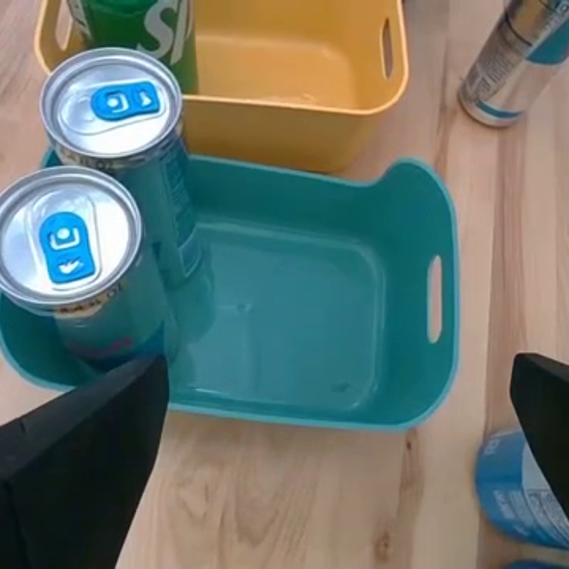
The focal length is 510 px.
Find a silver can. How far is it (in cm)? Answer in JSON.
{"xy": [67, 260], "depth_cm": 17.3}
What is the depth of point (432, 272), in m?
0.282
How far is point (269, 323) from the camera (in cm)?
31.4
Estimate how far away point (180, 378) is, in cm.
29.5
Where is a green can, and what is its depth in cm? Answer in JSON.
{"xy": [147, 26], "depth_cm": 26.5}
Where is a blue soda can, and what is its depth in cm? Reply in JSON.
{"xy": [541, 29], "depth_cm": 31.8}
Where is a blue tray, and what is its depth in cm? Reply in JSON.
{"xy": [308, 353], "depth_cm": 31.0}
